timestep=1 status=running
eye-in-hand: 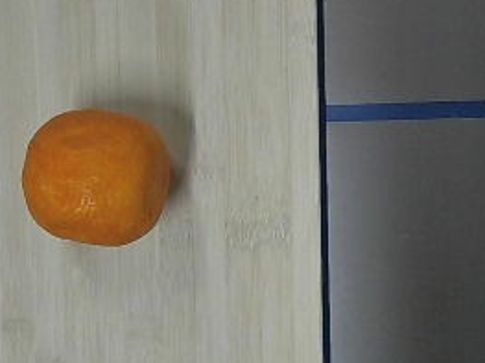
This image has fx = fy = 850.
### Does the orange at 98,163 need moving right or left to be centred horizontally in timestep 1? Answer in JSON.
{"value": "right"}

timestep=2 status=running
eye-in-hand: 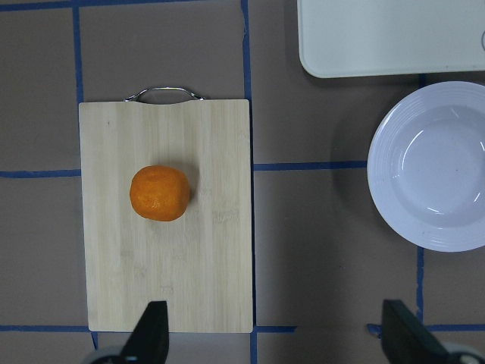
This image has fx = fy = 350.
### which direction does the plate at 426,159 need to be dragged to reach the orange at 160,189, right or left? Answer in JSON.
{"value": "left"}

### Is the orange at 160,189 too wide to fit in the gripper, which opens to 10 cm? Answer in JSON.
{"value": false}

